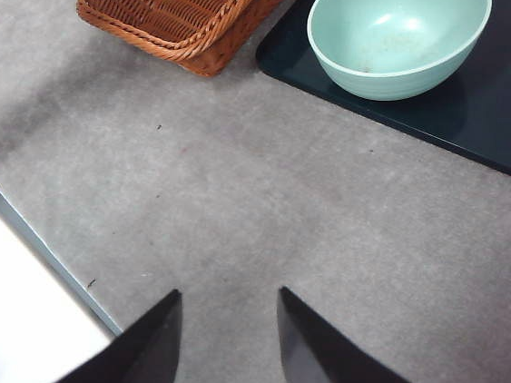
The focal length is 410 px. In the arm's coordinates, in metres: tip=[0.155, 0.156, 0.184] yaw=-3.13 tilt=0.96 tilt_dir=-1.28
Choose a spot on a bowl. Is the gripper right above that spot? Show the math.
Bowl: pixel (397, 37)
Where the gripper would land: (322, 377)
Error right in the image ≈ 0.093 m
Error up in the image ≈ 0.257 m
Image right, in the arm's axes = (cos(yaw), sin(yaw)) = (cos(-3.13), sin(-3.13)) = (-1.000, -0.012)
Image up, in the arm's axes = (-sin(yaw), cos(yaw)) = (0.012, -1.000)
Move = error right * image right + error up * image up = 0.093 * (-1.000, -0.012) + 0.257 * (0.012, -1.000) = (-0.090, -0.258) m
New position = tip + move = (0.155, 0.156) + (-0.090, -0.258) = (0.065, -0.102) m
Distance to move = sqrt((-0.090)^2 + (-0.258)^2) = 0.273 m
Lined up (within 0.02 m)? 0.273 >= 0.02, so no
